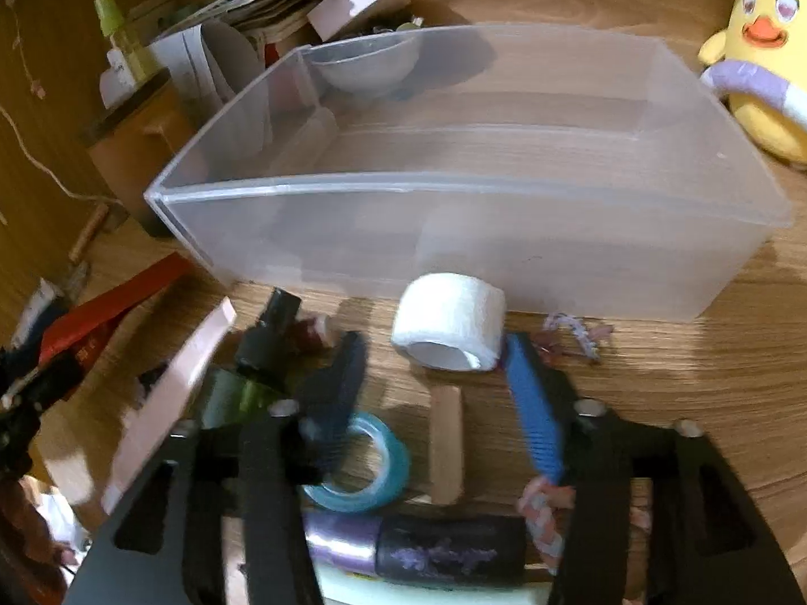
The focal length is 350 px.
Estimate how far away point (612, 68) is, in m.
0.18
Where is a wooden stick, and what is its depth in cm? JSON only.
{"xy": [445, 437], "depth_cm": 9.7}
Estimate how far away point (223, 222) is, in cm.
12.9
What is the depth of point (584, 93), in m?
0.20
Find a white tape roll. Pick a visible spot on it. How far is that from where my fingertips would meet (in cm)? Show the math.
Where the fingertips would meet: pixel (437, 350), depth ~ 12.9 cm
White tape roll: pixel (449, 321), depth ~ 10.7 cm
Ahead = object depth - fingertip depth = 10.7 - 12.9 = -2.2 cm
Right of the fingertips ~ 0.4 cm
Down from the fingertips ~ -1.6 cm
Straight-line distance = sqrt(ahead**2 + right**2 + down**2) = sqrt((-2.2)**2 + 0.4**2 + (-1.6)**2) = 2.7 cm
